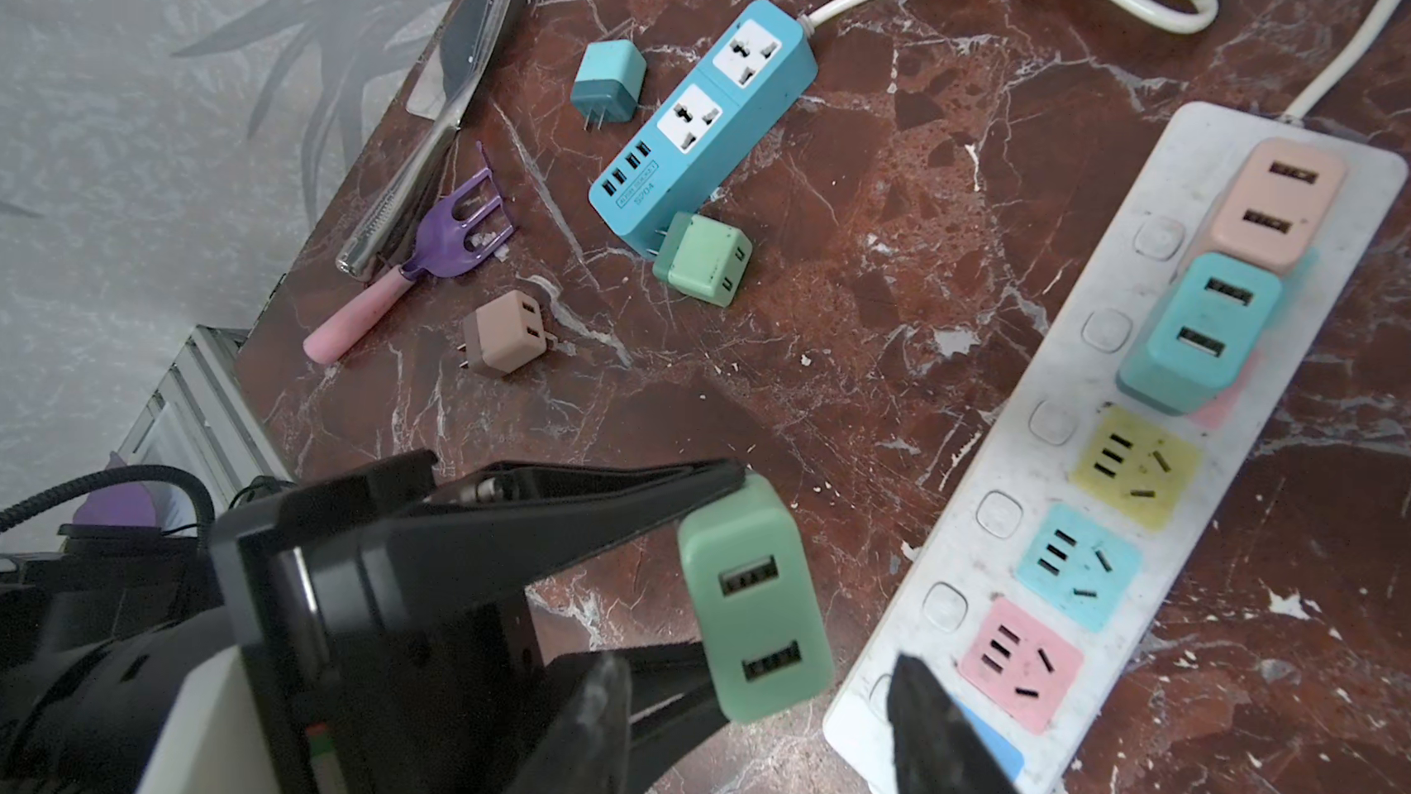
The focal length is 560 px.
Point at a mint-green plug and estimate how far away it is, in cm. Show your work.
Pixel: (757, 600)
Opposite edges: (694, 611), (811, 579)
Size in pixels = √((811 - 694)² + (611 - 579)²) = 121 px
Real size ≈ 2.5 cm
Distance from the camera = focal length · real size / size in pixels = 560 · 2.5 / 121 = 11.6 cm
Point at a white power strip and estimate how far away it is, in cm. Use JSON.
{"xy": [1121, 413], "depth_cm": 22.3}
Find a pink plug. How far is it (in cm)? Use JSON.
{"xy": [1275, 206], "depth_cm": 18.1}
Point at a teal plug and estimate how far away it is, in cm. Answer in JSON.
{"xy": [1199, 330], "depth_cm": 18.1}
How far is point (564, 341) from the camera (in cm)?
38.0
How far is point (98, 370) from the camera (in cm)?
52.2
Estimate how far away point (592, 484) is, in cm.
15.6
